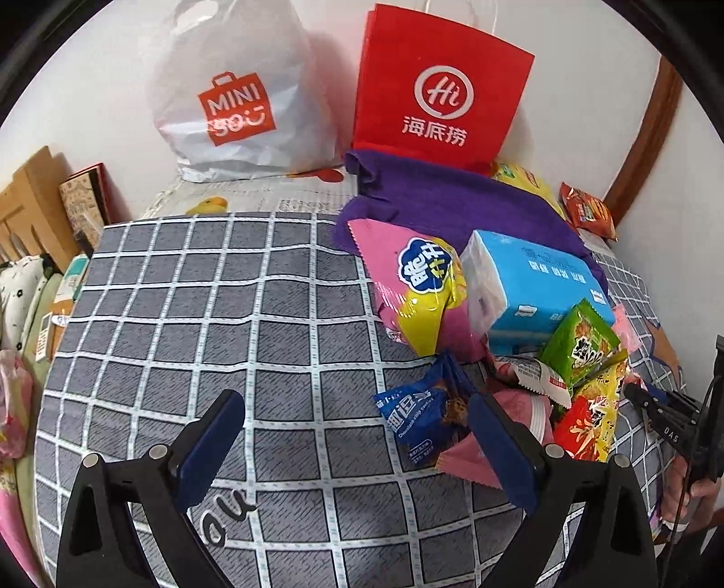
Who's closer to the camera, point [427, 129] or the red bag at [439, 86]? The red bag at [439, 86] is nearer the lens.
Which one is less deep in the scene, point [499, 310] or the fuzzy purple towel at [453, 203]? Closer: point [499, 310]
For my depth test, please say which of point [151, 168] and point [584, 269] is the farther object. Point [151, 168] is deeper.
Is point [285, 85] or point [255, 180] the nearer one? Point [285, 85] sits closer.
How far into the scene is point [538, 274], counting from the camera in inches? 7.4 inches or so.
